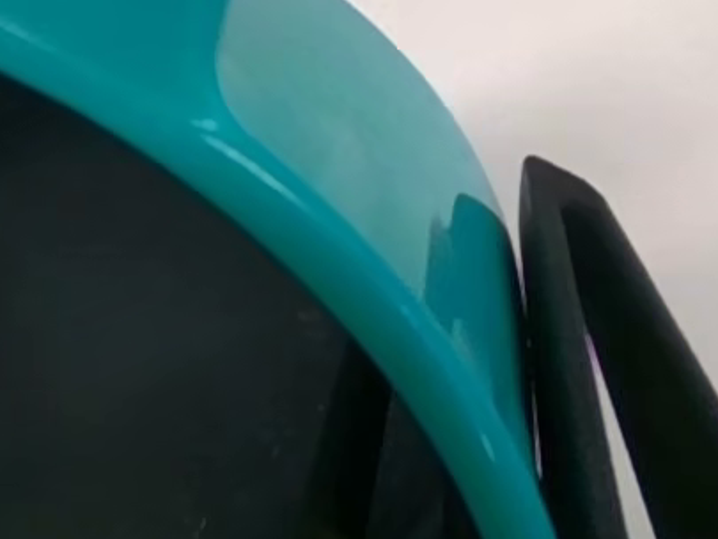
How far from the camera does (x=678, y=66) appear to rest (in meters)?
0.318

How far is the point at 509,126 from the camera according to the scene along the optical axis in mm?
327

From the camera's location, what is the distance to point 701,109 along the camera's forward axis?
0.317 metres

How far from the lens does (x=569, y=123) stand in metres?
0.324
